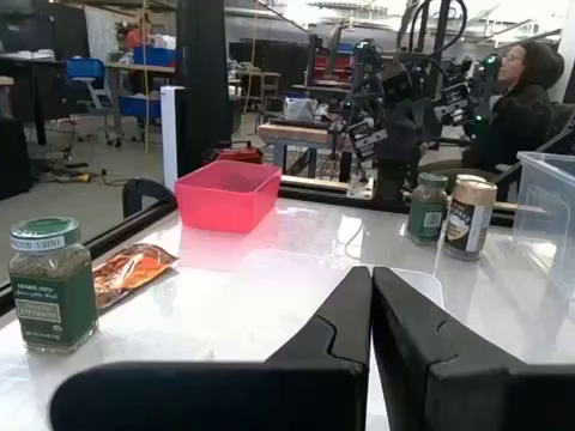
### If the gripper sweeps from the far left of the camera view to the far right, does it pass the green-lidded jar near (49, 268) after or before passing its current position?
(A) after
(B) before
(B)

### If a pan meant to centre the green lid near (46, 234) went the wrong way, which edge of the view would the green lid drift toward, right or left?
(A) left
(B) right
(A)

